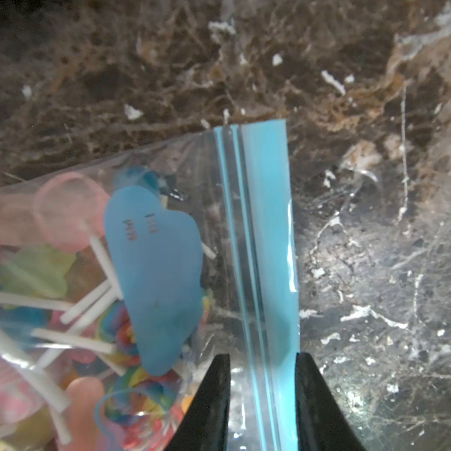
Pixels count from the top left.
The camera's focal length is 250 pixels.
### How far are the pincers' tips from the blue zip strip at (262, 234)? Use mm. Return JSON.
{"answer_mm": 47}

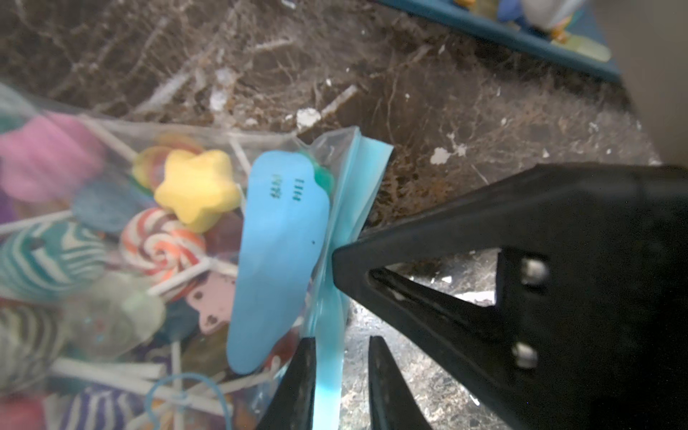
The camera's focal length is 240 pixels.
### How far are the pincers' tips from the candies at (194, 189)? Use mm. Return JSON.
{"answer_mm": 77}

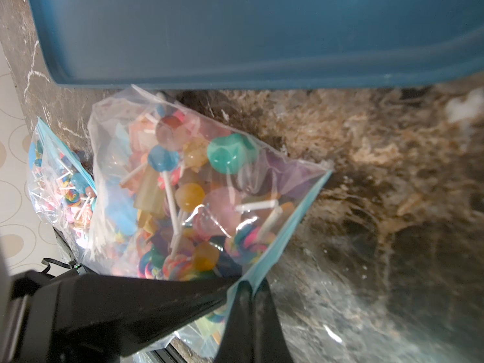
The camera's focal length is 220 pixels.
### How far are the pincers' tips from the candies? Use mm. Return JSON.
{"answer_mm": 52}

